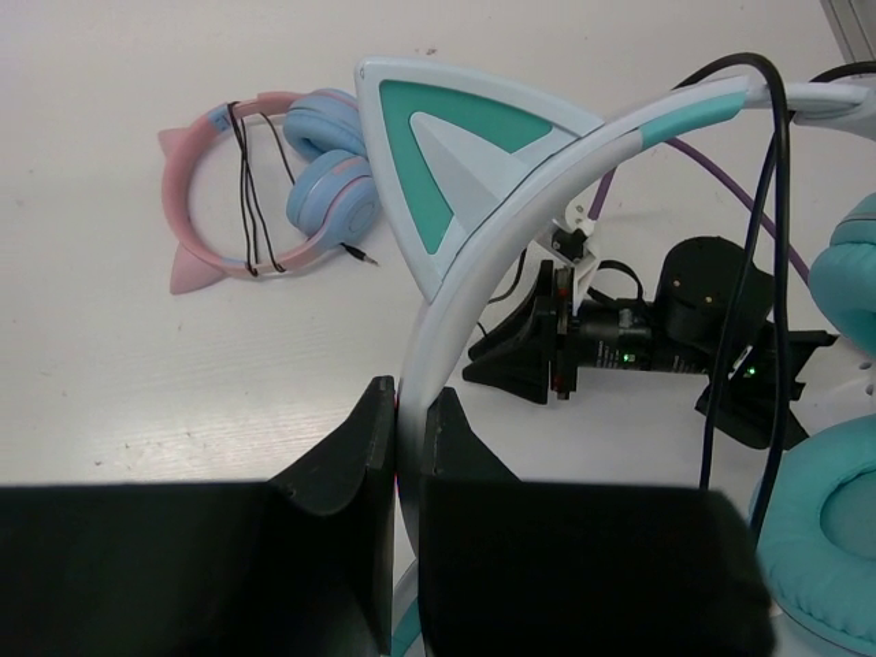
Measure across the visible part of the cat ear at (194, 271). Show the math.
Real size: about 3.7 cm
Opposite edges: (181, 293), (202, 260)
Size in the image = sqrt((202 - 181)^2 + (293 - 260)^2) = 39 px
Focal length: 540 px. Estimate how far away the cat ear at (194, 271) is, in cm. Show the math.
Depth = focal length * real size / size in the image = 540 * 3.7 / 39 = 51.2 cm
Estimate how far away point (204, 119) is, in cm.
50.4
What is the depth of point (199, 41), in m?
0.564
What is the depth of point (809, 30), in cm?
67.7
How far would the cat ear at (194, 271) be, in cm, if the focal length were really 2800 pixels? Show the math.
Depth = focal length * real size / size in the image = 2800 * 3.7 / 39 = 265.6 cm
